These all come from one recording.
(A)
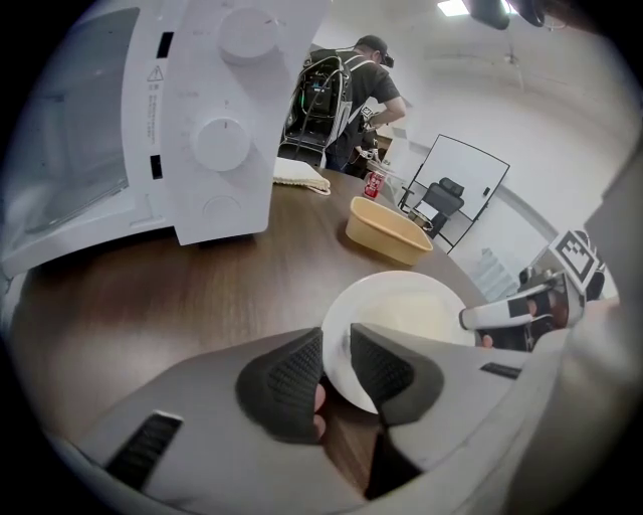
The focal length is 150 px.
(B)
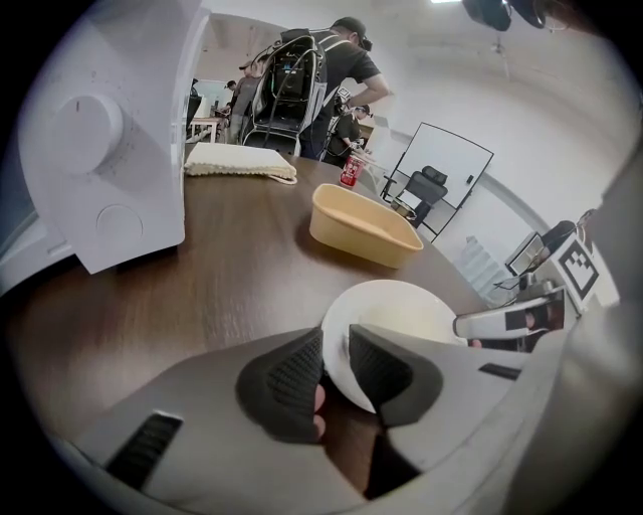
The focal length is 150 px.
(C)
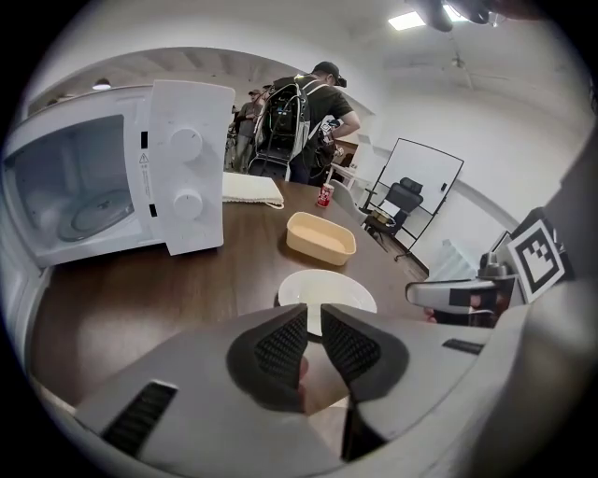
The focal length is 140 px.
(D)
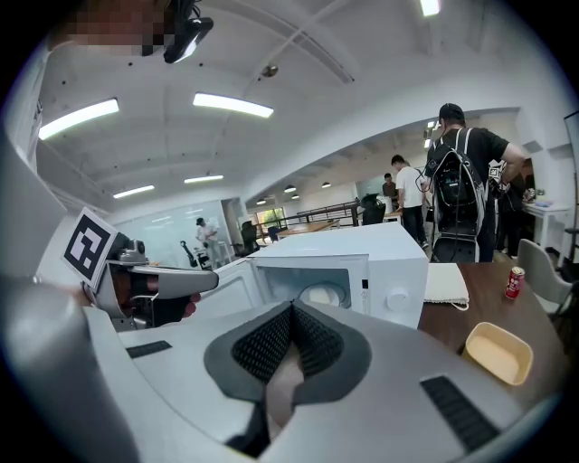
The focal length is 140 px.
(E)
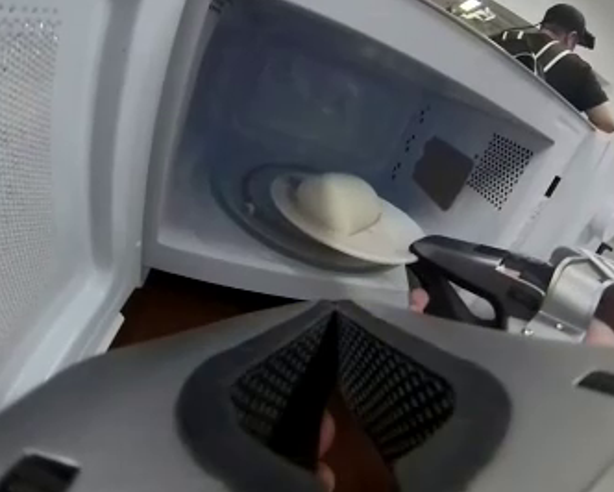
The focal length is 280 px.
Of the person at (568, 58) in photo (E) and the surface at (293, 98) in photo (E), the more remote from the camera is the person at (568, 58) in photo (E).
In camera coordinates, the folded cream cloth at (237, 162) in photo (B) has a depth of 24.7 centimeters.
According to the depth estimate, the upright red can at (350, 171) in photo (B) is 40.5 centimeters from the camera.
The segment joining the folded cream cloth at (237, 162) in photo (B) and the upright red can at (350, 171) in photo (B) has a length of 29.6 centimeters.
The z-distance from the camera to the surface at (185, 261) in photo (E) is 20.6 centimeters.
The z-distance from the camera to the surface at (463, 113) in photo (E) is 26.9 centimeters.
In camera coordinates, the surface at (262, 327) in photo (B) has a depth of 9.9 centimeters.
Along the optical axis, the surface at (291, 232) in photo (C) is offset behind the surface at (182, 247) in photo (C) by 10.9 centimeters.
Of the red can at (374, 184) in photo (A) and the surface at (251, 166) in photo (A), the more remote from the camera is the red can at (374, 184) in photo (A).
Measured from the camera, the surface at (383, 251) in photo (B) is 18.8 centimeters away.
